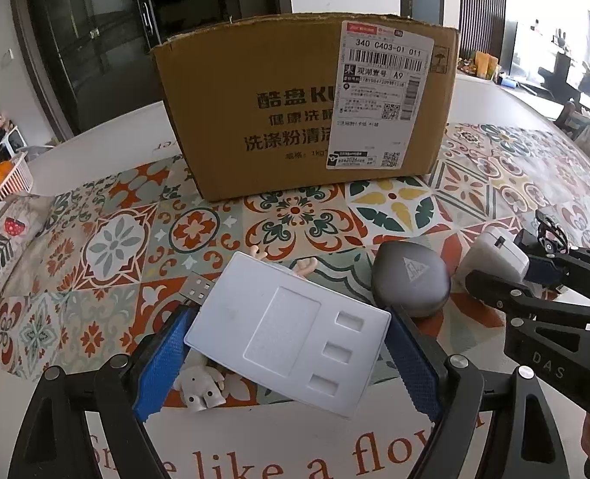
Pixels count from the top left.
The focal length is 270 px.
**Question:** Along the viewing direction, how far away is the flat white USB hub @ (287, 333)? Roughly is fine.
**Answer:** 10 cm.

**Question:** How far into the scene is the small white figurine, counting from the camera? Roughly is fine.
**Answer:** About 12 cm.

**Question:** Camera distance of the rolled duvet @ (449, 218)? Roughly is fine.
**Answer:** No rolled duvet in view, so I can't say.

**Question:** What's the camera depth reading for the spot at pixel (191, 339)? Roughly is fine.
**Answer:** Approximately 10 cm.

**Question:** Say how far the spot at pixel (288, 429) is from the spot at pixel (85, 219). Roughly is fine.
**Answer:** Looks like 32 cm.

